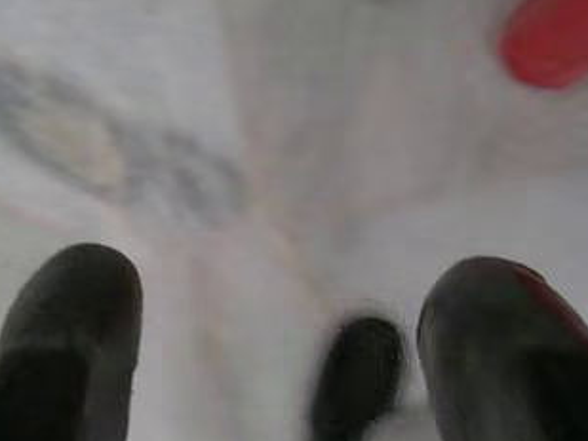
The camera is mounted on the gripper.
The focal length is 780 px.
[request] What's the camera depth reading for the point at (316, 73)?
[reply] about 66.8 cm
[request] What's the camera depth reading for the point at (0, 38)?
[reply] about 66.5 cm
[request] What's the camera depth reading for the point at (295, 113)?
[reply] about 66.4 cm
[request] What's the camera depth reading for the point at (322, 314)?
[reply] about 64.7 cm
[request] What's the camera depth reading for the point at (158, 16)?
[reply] about 67.0 cm
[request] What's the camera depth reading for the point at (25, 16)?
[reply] about 66.7 cm
